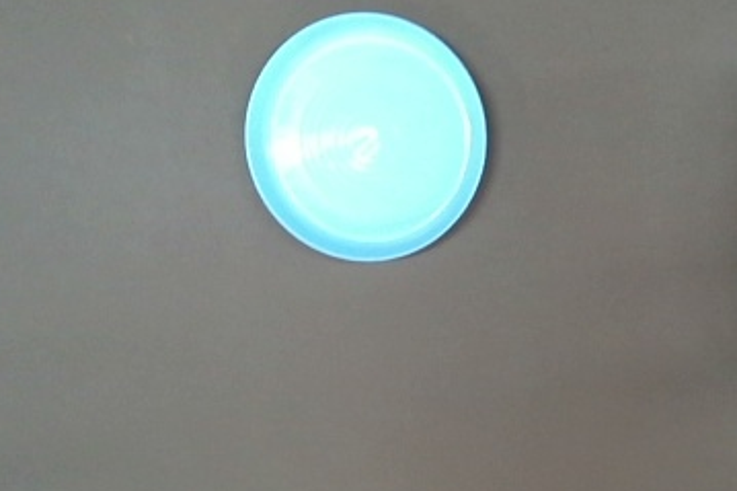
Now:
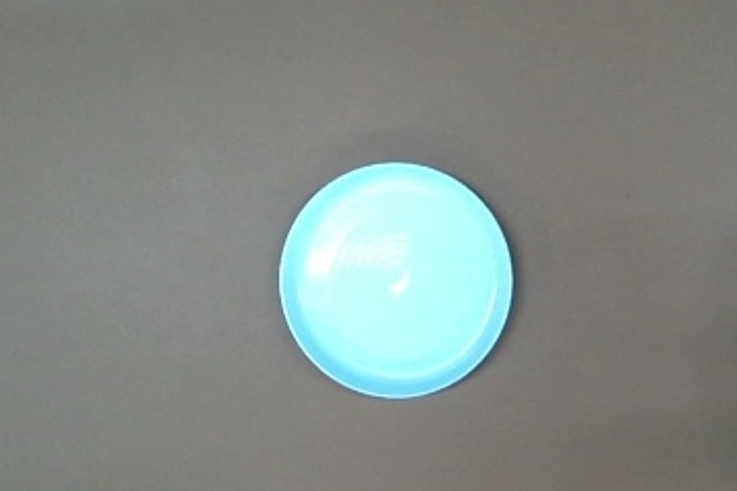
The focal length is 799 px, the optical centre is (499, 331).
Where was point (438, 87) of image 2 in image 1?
out of view
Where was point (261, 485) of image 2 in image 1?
[236, 353]
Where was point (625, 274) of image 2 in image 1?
[602, 131]
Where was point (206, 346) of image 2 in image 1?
[173, 211]
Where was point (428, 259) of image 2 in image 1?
[399, 117]
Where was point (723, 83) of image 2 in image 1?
out of view
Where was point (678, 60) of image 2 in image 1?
out of view
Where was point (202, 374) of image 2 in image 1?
[170, 241]
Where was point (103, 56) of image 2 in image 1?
out of view
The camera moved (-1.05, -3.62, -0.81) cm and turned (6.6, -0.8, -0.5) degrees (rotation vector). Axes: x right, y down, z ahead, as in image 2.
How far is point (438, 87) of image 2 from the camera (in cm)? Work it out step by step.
Same point in image 1: out of view, so can't triangulate
Depth ≈ 63.8 cm
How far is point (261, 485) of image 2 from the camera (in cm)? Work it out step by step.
Same point in image 1: (236, 353)
Lens distortion: small
With the camera's turn undone = (236, 353) rotated by (-6.6, 0.8, 0.5) degrees = (245, 443)
Disparity in y = 443 - 485 = -42 px
Pixels from centre = 443 - 331 = 112 px
Depth = (focal length × move down - pixels from centre × move ahead) / disparity = (799 × (-3.62) - 112 × (-0.81)) / (-42) = (-2892.38 - (-90.72)) / (-42) = -2801.66 / (-42) = 66.7 cm
